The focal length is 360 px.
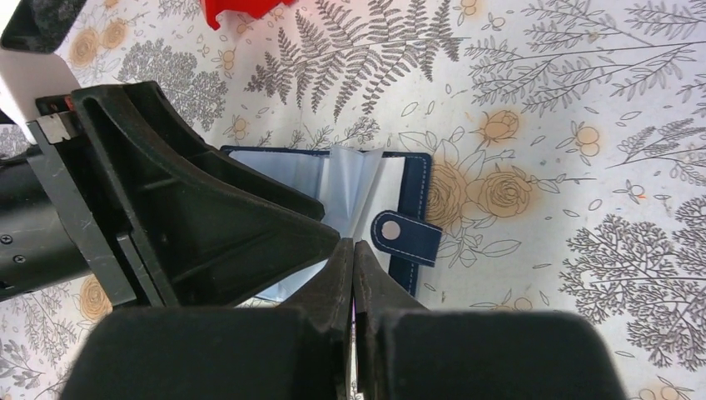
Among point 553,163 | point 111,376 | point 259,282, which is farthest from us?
point 553,163

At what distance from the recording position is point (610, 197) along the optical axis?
0.185 metres

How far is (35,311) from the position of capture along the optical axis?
0.325 meters

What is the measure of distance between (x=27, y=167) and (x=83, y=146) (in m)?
0.028

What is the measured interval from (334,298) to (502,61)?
0.189m

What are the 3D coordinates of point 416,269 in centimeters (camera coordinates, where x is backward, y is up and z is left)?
(-21.3, -3.9, -3.6)

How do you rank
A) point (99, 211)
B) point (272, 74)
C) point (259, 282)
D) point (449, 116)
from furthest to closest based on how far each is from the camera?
point (272, 74), point (449, 116), point (259, 282), point (99, 211)

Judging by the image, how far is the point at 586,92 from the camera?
0.195m

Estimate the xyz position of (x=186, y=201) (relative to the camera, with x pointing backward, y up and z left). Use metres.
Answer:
(-0.149, 0.001, 0.071)

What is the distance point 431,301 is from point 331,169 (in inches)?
4.04

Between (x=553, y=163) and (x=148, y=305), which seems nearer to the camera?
(x=148, y=305)

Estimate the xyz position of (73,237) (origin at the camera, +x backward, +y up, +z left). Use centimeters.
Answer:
(-13.5, -1.3, 10.7)

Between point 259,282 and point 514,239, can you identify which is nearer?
point 259,282

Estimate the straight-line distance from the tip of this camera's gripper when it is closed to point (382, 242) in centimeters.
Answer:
6.6

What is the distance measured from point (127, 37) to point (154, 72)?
0.181ft

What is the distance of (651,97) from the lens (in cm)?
18.4

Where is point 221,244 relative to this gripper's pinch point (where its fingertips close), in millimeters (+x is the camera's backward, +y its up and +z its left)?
(-11, 0, 60)

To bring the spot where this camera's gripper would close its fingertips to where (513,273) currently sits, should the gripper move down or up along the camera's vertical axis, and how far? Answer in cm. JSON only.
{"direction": "down", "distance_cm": 2.0}

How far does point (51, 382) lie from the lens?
0.307 meters

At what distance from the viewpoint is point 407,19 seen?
0.236 metres

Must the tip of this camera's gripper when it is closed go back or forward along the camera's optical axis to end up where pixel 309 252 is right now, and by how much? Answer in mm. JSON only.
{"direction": "forward", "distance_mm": 30}

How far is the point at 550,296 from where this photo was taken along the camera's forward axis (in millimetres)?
189

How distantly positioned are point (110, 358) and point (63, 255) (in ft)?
0.496

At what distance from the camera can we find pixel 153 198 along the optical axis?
0.144m

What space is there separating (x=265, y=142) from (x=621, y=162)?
21.9 centimetres

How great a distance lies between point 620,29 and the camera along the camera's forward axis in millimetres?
193
